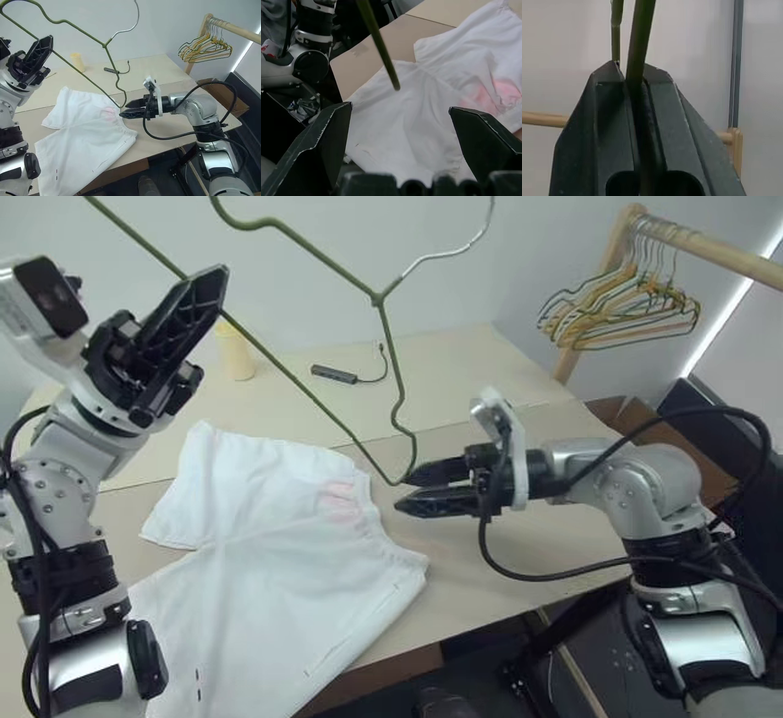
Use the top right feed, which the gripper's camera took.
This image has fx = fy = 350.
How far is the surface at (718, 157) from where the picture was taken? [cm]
7 cm

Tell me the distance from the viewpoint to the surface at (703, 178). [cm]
7 cm

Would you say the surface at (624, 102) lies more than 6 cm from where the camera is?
yes

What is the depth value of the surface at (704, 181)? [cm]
7 cm

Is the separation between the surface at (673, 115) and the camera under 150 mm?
yes

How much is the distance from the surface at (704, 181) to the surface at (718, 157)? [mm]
6 mm

